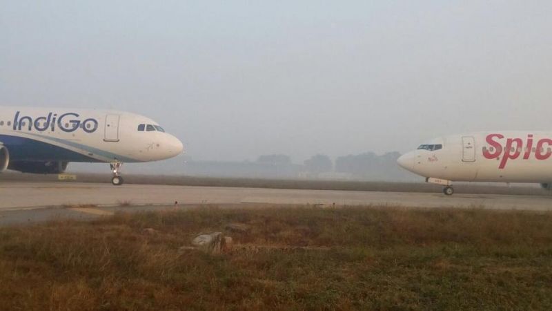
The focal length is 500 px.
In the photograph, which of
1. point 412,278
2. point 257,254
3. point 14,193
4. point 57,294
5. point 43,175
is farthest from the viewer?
point 43,175

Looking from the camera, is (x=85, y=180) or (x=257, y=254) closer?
(x=257, y=254)

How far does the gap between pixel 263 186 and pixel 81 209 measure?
1877 centimetres

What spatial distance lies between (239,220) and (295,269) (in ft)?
20.4

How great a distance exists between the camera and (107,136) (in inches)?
1126

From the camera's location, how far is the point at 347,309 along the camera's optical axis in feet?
19.7

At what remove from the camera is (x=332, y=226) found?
1307 centimetres

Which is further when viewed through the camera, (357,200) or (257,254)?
(357,200)

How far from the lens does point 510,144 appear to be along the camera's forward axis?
27.2 metres

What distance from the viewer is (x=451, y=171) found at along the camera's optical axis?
2705 centimetres

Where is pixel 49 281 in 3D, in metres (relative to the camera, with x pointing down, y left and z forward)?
(1.70, 3.06, 6.80)

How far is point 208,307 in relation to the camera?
19.8ft

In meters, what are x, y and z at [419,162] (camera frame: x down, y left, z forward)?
(0.35, -7.76, 27.19)

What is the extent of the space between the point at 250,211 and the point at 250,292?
8640 millimetres

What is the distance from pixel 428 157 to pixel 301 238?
663 inches

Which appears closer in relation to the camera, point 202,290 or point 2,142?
point 202,290

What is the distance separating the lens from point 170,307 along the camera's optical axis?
5.99 m

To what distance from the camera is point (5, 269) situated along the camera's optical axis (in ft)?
23.3

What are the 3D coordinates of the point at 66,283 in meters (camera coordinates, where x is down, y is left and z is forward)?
(1.69, 2.79, 6.70)

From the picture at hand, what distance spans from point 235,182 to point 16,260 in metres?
31.2

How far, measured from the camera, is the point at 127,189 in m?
24.3

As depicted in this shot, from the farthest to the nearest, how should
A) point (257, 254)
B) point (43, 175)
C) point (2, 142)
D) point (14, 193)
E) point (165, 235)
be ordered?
point (43, 175) > point (2, 142) > point (14, 193) > point (165, 235) > point (257, 254)

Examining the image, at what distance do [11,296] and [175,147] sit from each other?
23.9m
